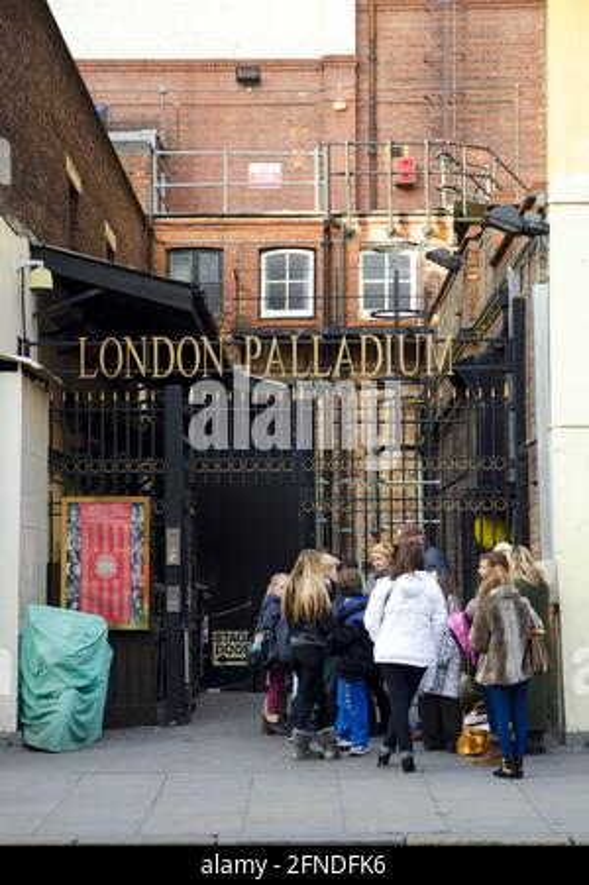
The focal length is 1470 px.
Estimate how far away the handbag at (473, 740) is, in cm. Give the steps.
Edge pixels: (456, 744), (487, 744)
Actual size: about 26.4 cm
Size in pixels = 487 - 456 = 31 px
Distance from the camera = focal length * actual size / size in pixels = 1470 * 26.4 / 31 = 1251.9 cm
